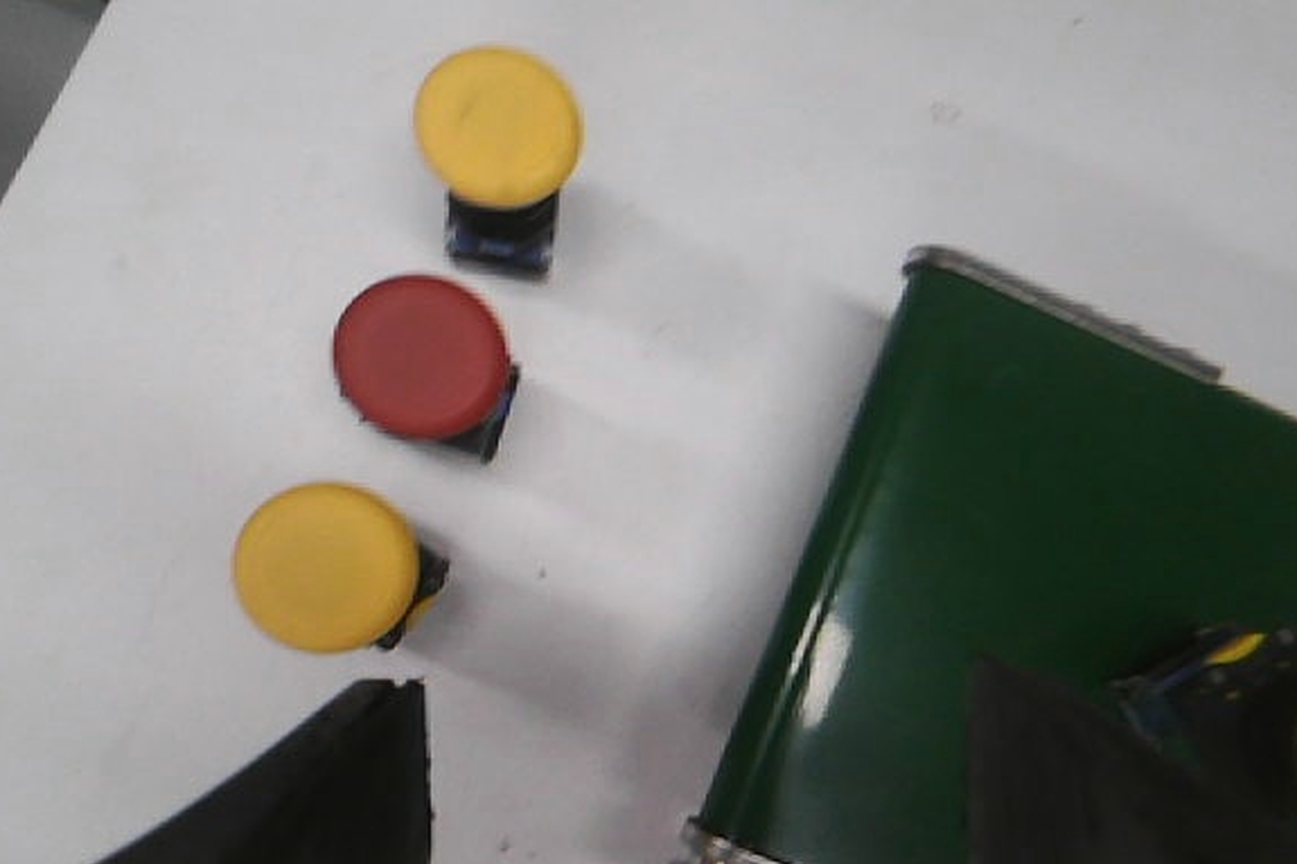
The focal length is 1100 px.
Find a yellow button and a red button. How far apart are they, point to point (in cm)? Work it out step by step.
Yellow button: at (497, 113), depth ≈ 25.7 cm
Red button: at (420, 355), depth ≈ 24.7 cm
Difference in the image plane ≈ 5.9 cm
Depth difference = 25.7 − 24.7 = 1.0 cm
Straight-line distance = √(difference in the image plane² + depth difference²) = √(5.9² + 1.0²) = 6.0 cm
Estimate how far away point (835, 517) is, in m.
0.269
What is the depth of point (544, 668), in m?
0.319
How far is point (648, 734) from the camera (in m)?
0.322
